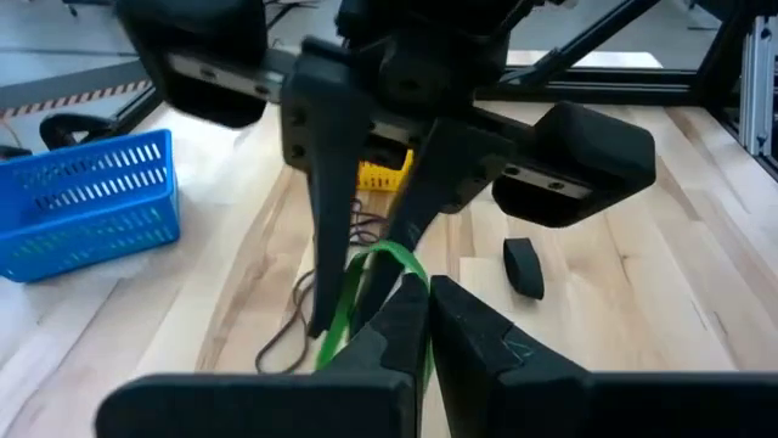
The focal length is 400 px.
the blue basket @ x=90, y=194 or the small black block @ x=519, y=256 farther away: The blue basket
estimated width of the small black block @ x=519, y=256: 1.0 inches
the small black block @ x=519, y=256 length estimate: 1.9 inches
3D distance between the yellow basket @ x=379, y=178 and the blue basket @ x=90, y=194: 11.1 inches
